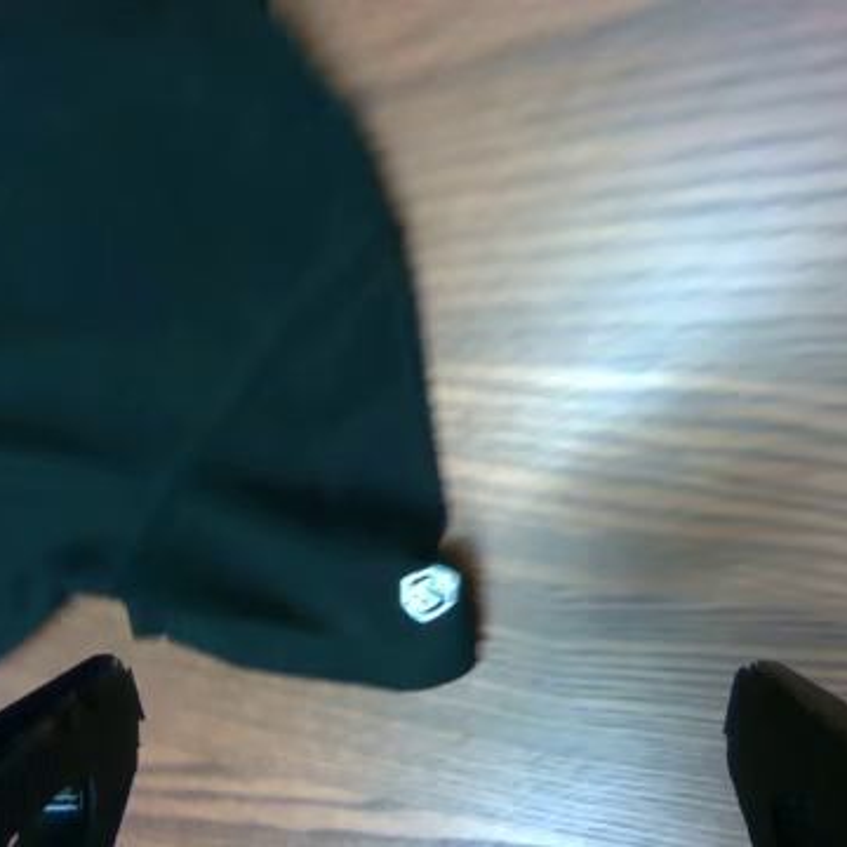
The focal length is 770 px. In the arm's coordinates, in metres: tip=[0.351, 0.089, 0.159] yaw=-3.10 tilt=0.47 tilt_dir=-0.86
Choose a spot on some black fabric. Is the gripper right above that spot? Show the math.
Black fabric: pixel (52, 354)
Spot straight below the gripper: (585, 492)
Gap right in the image ≈ -0.219 m
Gap up in the image ≈ 0.045 m
Image right, in the arm's axes = (cos(yaw), sin(yaw)) = (cos(-3.10), sin(-3.10)) = (-0.999, -0.042)
Image up, in the arm's axes = (-sin(yaw), cos(yaw)) = (0.042, -0.999)
Move = gap right × image right + gap up × image up = -0.219 × (-0.999, -0.042) + 0.045 × (0.042, -0.999) = (0.221, -0.036) m
Goal = tip + move = (0.351, 0.089) + (0.221, -0.036) = (0.572, 0.053) m
Length of the move = √(0.221² + (-0.036)²) = 0.224 m
Lined up (within 0.02 m)? 0.224 ≥ 0.02, so no
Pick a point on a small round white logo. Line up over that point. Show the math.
Small round white logo: pixel (429, 587)
Spot straight below the gripper: (585, 492)
Gap right in the image ≈ -0.049 m
Gap up in the image ≈ -0.033 m
Image right, in the arm's axes = (cos(yaw), sin(yaw)) = (cos(-3.10), sin(-3.10)) = (-0.999, -0.042)
Image up, in the arm's axes = (-sin(yaw), cos(yaw)) = (0.042, -0.999)
Move = gap right × image right + gap up × image up = -0.049 × (-0.999, -0.042) + (-0.033) × (0.042, -0.999) = (0.048, 0.035) m
Goal = tip + move = (0.351, 0.089) + (0.048, 0.035) = (0.399, 0.124) m
Length of the move = √(0.048² + 0.035²) = 0.059 m
Lined up to begin with (within 0.02 m)? 0.059 ≥ 0.02, so no
